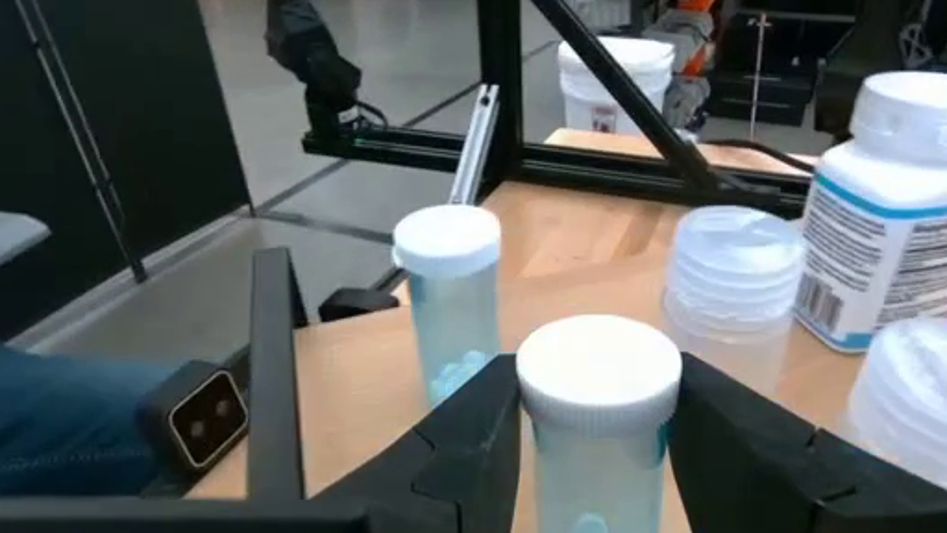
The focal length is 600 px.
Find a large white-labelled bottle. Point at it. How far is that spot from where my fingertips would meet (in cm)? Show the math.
Where the fingertips would meet: pixel (588, 375), depth ≈ 10.9 cm
Large white-labelled bottle: pixel (899, 197), depth ≈ 16.5 cm
Ahead = object depth − fingertip depth = 16.5 − 10.9 = 5.6 cm
Right of the fingertips ≈ 9.2 cm
Down from the fingertips ≈ -4.0 cm
Distance = √(ahead² + right² + down²) = √(5.6² + 9.2² + (-4.0)²) = 11.5 cm
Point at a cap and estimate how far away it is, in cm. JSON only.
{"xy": [600, 371], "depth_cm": 8.9}
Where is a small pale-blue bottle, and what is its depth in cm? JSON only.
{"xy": [598, 437], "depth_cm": 8.6}
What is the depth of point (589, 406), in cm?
8.3
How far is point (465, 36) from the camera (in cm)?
450.5
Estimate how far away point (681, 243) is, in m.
0.15
